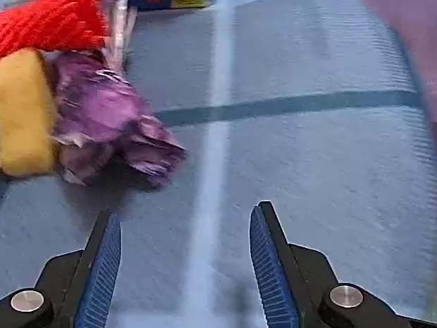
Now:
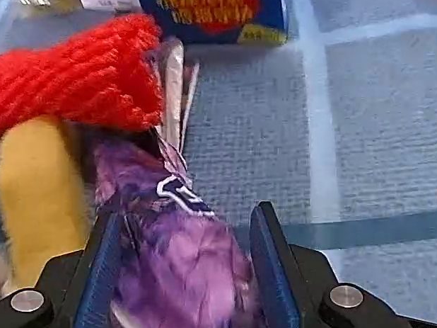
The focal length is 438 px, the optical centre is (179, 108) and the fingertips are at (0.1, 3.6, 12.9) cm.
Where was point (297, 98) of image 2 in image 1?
[210, 36]
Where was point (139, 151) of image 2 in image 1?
[90, 59]
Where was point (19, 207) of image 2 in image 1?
[4, 99]
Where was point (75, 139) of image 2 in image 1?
[47, 63]
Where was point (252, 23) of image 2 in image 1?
out of view
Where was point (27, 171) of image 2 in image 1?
[12, 76]
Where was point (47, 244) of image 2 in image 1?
[22, 124]
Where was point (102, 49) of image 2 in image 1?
out of view
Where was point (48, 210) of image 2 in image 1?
[23, 100]
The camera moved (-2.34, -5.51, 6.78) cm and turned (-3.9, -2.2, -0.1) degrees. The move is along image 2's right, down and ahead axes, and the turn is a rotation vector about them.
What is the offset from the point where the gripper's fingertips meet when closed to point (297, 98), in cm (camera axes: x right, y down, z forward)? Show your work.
Match in image 1: (210, 36)
Lens distortion: small
Corrected for the turn = (210, 36) rotated by (3.9, 2.2, 0.1) degrees = (228, 5)
Shift in y = 5 - 98 = -93 px
Pixels from centre = 5 - 108 = -103 px
Depth = (focal length * move down - pixels from centre * move ahead) / shift = (438 * (-5.51) - (-103) * 6.78) / (-93) = (-2413.38 - (-698.34)) / (-93) = -1715.04 / (-93) = 18.4 cm
Right of the camera ~ 5.1 cm
Down from the camera ~ -0.5 cm
Offset = (right, down, depth) - fingertips = (5.1, -0.5, 18.4) - (0.1, 3.6, 12.9) = (5.0, -4.1, 5.5) cm
If I closed now, would that point be between the fingertips? no
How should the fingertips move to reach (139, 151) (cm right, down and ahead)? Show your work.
Match in image 1: (90, 59)
Lens distortion: small
Corrected for the turn = (90, 59) rotated by (3.9, 2.2, 0.1) degrees = (107, 29)
Shift in y = 29 - 151 = -122 px
Pixels from centre = 29 - 108 = -79 px
Depth = (focal length * move down - pixels from centre * move ahead) / shift = (438 * (-5.51) - (-79) * 6.78) / (-122) = (-2413.38 - (-535.62)) / (-122) = -1877.76 / (-122) = 15.4 cm
Right of the camera = (x - centre x) * depth / focal length = (139 - 179) * 15.4 / 438 = -1.4 cm
Down from the camera = (y - centre y) * depth / focal length = (151 - 108) * 15.4 / 438 = 1.5 cm
Offset = (right, down, depth) - fingertips = (-1.4, 1.5, 15.4) - (0.1, 3.6, 12.9) = (-1.5, -2.1, 2.5) cm
If I closed now, would that point be between the fingertips? no
